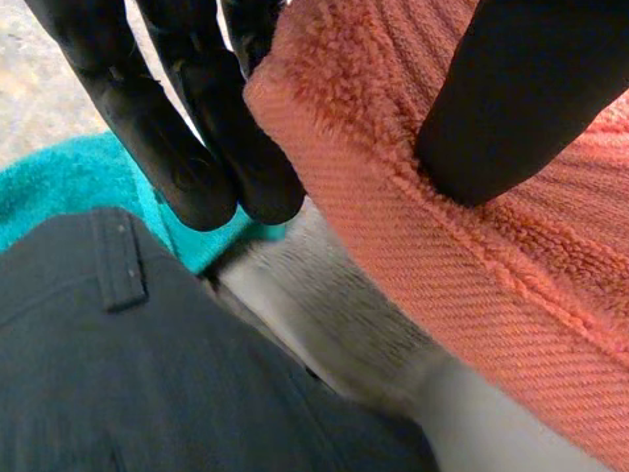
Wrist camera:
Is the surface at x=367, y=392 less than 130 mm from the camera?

no

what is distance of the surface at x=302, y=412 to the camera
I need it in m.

0.155 m

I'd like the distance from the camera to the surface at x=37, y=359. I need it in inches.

6.7 in

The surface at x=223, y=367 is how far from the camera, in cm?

15.8 cm

